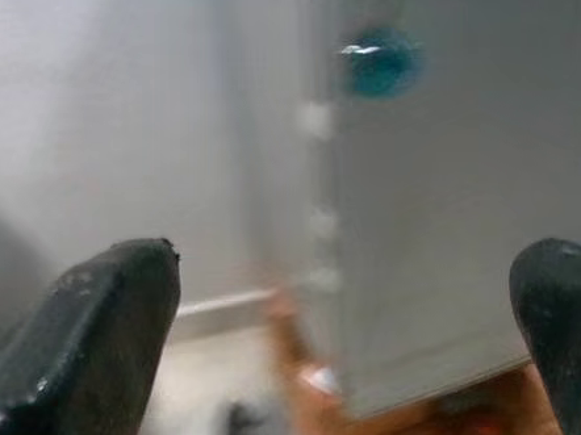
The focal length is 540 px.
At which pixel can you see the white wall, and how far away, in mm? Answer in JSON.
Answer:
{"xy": [88, 80], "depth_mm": 888}

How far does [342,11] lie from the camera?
0.45 metres

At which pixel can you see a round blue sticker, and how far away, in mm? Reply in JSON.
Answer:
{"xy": [379, 62], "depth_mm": 474}

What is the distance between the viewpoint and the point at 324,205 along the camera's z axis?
57.7 centimetres

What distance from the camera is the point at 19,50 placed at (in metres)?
0.85

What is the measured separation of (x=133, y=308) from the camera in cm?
7.8

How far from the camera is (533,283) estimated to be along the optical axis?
0.09m

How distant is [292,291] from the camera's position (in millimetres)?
868

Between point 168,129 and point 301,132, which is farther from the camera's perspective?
point 168,129

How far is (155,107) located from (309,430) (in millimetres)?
592

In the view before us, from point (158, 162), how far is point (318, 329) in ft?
1.41

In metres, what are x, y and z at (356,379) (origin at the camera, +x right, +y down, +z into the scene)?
(0.086, 0.212, 0.688)

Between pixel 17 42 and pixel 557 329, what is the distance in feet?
3.09

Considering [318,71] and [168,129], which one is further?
[168,129]

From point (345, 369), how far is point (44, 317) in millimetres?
652

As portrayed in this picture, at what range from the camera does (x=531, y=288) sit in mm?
90

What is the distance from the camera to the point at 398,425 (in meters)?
0.86

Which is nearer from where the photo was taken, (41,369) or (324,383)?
(41,369)

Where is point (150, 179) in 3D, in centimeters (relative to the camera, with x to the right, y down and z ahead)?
(-25.2, -6.7, 97.6)
